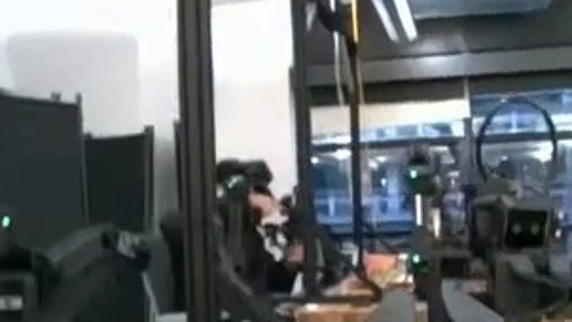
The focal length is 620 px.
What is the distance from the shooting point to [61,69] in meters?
3.978

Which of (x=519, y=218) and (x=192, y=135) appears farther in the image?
(x=192, y=135)

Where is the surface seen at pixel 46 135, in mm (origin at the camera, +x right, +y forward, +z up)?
(-1288, 3632, 129)

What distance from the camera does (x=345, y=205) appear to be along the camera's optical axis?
3.953 meters

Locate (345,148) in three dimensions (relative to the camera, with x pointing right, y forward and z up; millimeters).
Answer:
(411, 4158, 80)

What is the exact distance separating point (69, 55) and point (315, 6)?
1.558m

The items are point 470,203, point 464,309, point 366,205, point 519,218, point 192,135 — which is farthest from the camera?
point 366,205

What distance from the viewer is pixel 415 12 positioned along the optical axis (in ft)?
14.712

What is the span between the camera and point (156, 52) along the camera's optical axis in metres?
3.957

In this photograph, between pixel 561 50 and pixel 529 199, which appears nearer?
pixel 529 199

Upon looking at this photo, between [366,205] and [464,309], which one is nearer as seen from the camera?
[464,309]

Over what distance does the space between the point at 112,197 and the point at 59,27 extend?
1089mm

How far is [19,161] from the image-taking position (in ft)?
11.193

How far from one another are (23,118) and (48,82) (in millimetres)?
535

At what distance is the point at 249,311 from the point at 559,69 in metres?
4.082

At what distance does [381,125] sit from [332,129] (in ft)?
1.800

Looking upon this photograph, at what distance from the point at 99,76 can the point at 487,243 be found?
3.664 metres

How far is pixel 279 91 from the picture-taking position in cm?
410.8

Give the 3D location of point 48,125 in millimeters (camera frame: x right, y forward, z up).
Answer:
(-1287, 3663, 182)

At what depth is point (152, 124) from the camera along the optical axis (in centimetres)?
389.1

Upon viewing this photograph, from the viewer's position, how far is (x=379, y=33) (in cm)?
463.4

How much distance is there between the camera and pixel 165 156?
3.853 metres

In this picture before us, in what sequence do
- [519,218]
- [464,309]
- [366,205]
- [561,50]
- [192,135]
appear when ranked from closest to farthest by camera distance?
[464,309], [519,218], [192,135], [366,205], [561,50]
